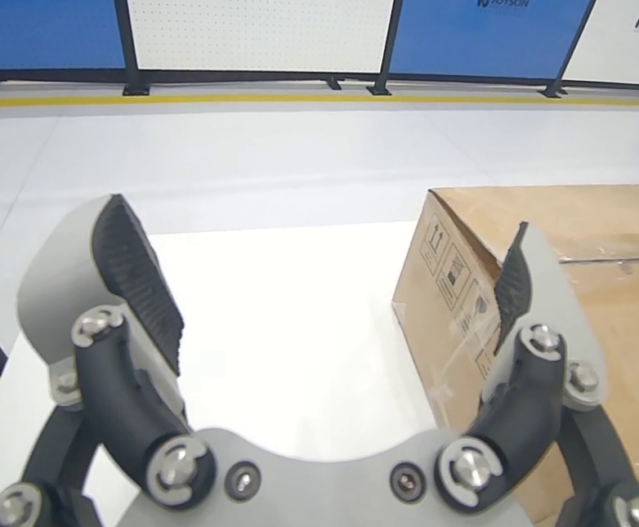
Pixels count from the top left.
Given 0.7 meters, is point (x=77, y=164) nearer the camera than that? Nope
Depth of point (x=598, y=270) from the viewer? Answer in m. 0.27
How far is point (x=598, y=270) located from point (x=77, y=164)? Answer in m. 1.81
Say the depth of point (x=92, y=87). Answer in m. 2.06
Guess how far point (x=21, y=215) is from the lens. Answer in m. 1.32
Report the depth value at point (x=565, y=140). Answer in m. 2.29
please estimate depth for point (x=176, y=56)
Answer in m. 2.04
